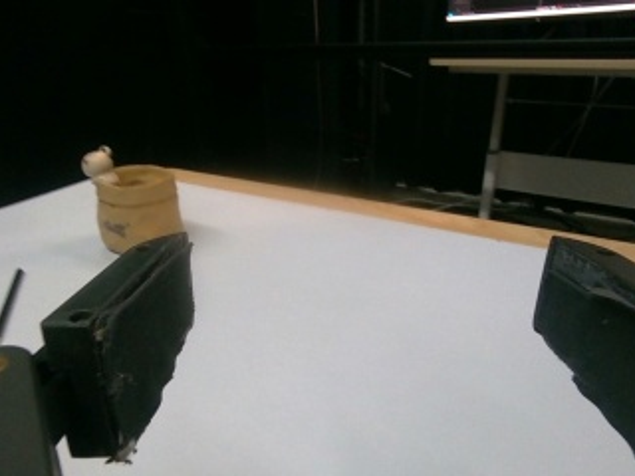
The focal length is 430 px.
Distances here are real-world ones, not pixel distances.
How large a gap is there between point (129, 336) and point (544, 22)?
68.43 inches

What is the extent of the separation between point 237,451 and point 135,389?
0.17 meters

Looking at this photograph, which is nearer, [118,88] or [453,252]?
[453,252]

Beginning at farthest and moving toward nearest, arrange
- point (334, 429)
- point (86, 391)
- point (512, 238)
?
point (512, 238) > point (334, 429) > point (86, 391)

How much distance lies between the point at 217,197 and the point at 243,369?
338 mm

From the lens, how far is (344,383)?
268 millimetres

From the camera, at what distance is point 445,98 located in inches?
79.61

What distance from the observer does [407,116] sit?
2.08m

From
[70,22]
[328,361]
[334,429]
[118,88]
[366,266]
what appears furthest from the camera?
[118,88]

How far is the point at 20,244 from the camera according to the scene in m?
0.47

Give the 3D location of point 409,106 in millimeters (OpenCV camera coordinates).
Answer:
(444, -634, 2064)

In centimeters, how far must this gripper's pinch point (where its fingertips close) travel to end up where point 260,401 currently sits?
17.7

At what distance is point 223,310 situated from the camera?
13.52 inches

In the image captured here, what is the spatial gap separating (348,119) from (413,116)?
21.68 inches

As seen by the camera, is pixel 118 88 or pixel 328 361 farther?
pixel 118 88

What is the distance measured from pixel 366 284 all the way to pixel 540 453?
18.4 centimetres

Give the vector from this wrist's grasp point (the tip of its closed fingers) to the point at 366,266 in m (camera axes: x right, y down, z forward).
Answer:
(0.035, 0.018, 0.286)

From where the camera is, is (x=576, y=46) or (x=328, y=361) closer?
(x=328, y=361)

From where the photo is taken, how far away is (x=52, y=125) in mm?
961

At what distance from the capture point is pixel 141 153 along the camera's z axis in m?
1.17

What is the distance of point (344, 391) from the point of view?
0.26 m

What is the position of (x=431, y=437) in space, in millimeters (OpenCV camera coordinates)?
(62, 108, 231)

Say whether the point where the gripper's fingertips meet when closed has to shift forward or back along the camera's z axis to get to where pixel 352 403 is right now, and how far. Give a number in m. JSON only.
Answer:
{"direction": "forward", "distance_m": 0.142}

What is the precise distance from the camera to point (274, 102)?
148.1 centimetres

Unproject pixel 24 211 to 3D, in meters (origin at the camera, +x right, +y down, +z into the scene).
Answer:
(-0.379, -0.035, 0.556)

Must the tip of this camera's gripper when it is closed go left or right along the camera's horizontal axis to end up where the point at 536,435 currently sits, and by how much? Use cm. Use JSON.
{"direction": "right", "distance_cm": 10.8}

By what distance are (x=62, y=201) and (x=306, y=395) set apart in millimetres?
494
